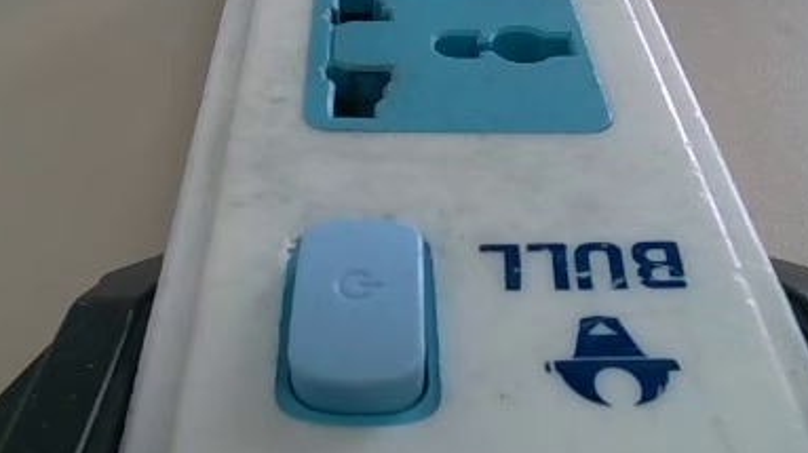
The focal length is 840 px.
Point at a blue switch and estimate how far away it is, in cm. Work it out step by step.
Pixel: (359, 361)
Endpoints: (285, 321), (431, 321)
Size in pixels = 431 - 285 = 146 px
Actual size: about 1.1 cm
Depth = focal length * actual size / size in pixels = 840 * 1.1 / 146 = 6.3 cm
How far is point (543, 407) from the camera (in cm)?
6.3
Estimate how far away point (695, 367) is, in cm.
6.5
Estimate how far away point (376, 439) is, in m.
0.062
